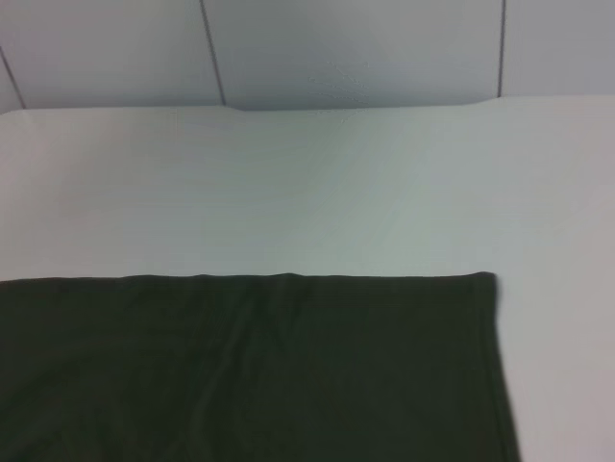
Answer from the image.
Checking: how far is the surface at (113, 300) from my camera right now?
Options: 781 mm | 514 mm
514 mm
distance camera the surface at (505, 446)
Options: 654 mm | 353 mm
353 mm
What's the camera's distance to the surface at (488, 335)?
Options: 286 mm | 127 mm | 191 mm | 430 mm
430 mm
